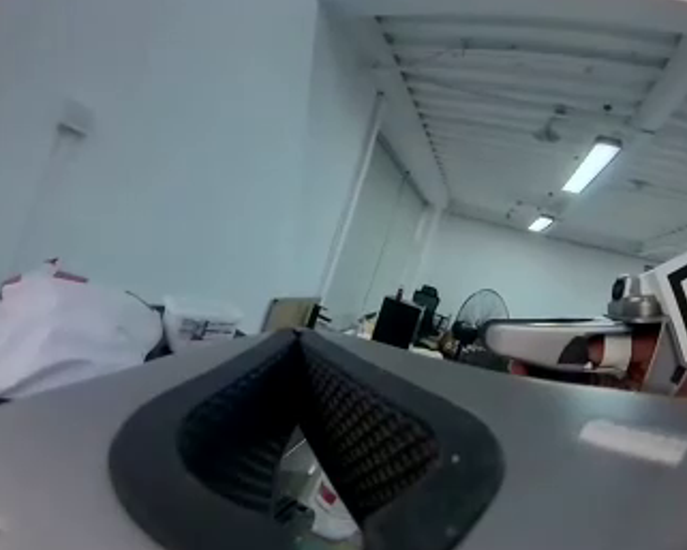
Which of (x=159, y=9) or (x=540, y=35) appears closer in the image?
(x=159, y=9)

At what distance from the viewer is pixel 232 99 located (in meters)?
1.118

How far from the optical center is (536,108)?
86.72 inches

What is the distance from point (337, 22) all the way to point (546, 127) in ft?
5.170

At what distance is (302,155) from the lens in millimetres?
1706

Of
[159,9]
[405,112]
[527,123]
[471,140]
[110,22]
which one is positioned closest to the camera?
[110,22]

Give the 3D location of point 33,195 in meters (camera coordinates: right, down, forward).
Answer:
(-0.841, -0.162, 0.633)

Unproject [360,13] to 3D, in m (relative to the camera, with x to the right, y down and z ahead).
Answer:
(0.140, -1.388, 1.389)

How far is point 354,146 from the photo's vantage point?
225.4 centimetres

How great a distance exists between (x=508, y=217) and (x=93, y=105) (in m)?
5.328

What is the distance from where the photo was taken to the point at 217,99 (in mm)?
1050

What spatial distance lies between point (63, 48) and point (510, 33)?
2.202 meters

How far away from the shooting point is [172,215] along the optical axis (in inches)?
42.97

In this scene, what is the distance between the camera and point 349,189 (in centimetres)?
242.4

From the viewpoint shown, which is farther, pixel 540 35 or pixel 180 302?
pixel 540 35

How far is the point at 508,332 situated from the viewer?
24.4cm

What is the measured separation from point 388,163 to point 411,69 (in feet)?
4.213

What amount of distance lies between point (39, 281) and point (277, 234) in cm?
136.7

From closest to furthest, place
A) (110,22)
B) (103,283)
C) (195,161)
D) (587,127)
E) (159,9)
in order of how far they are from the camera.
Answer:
(110,22) → (159,9) → (103,283) → (195,161) → (587,127)

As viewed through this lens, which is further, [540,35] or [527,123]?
[527,123]

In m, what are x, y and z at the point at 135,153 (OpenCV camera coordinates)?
(-0.671, -0.366, 0.861)

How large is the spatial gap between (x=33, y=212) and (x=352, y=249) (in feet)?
8.935

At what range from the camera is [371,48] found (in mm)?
1830
